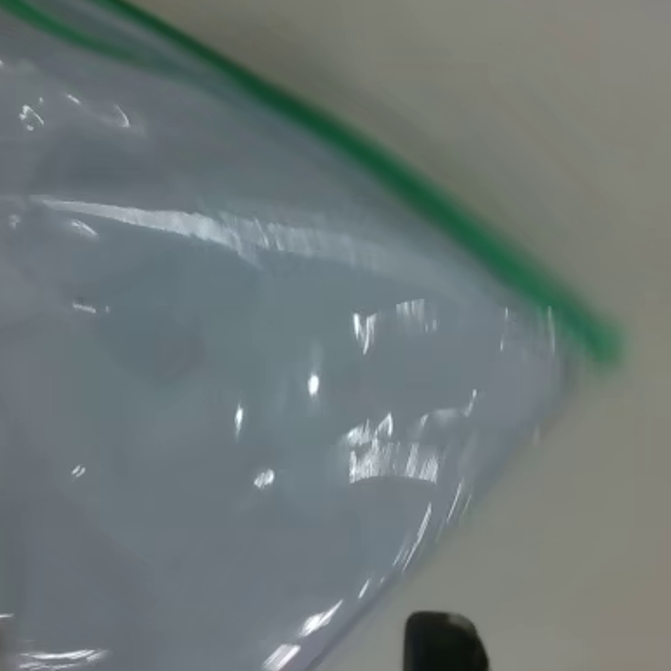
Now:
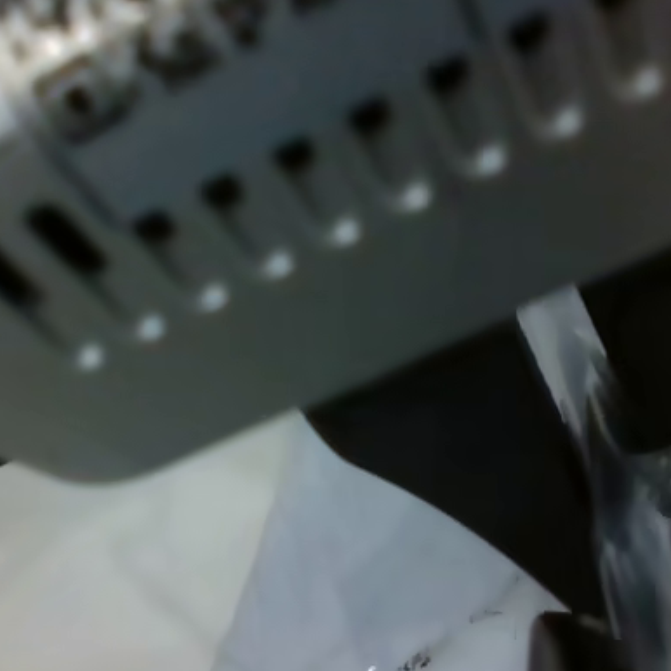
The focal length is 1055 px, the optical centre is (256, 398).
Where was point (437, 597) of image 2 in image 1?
[66, 265]
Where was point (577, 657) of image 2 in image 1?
on the gripper
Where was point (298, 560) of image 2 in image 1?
out of view
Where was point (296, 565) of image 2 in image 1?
out of view
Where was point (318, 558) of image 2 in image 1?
out of view
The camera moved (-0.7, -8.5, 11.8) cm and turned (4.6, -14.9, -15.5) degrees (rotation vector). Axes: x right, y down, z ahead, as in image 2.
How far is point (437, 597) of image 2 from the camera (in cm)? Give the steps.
In image 1: (66, 265)
Lens distortion: small
With the camera's turn undone = (66, 265) rotated by (-4.6, 14.9, 15.5) degrees = (370, 342)
Shift in y = 342 − 597 = -255 px
Pixels from centre = 342 − 398 = -56 px
Depth = (focal length × move down − pixels from centre × move ahead) ÷ shift = (1055 × (-8.5) − (-56) × 11.8) ÷ (-255) = (-8967.5 − (-660.8)) ÷ (-255) = -8306.7 ÷ (-255) = 32.6 cm
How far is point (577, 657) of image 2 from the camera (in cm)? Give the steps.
In image 1: it moves with the camera, so can't triangulate
Estimated depth ≈ 11.0 cm
